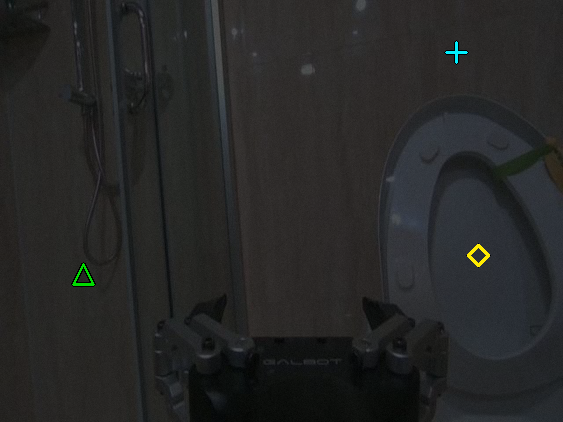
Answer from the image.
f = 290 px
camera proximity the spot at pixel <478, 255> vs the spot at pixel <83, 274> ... the spot at pixel <478, 255>
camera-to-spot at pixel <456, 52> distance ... 843 mm
